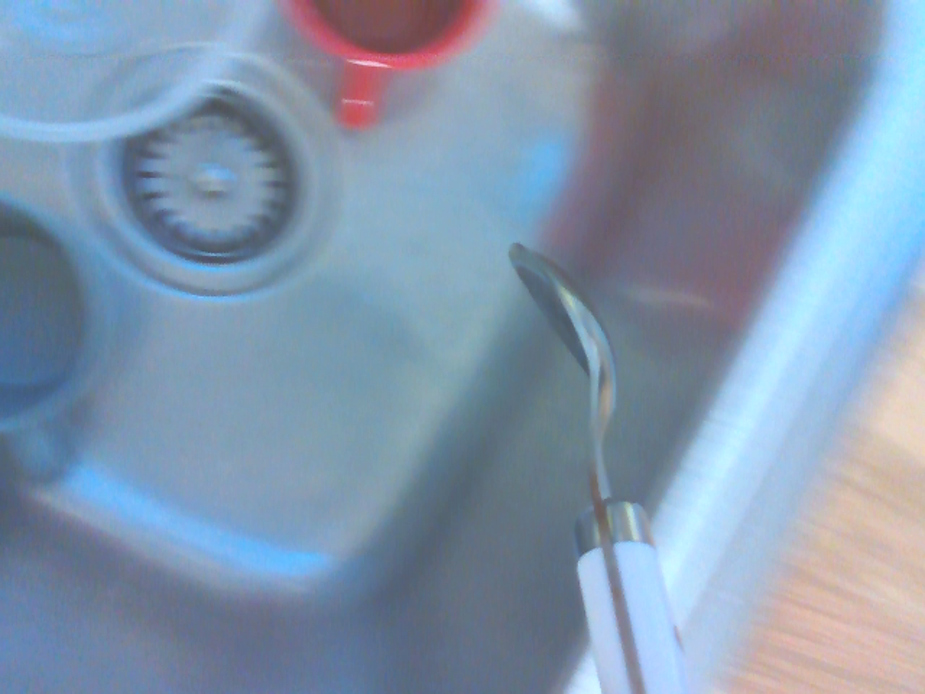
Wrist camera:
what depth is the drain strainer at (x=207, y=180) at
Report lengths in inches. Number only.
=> 16.8
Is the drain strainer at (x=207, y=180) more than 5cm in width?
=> yes
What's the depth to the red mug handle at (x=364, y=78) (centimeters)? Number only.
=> 38.3
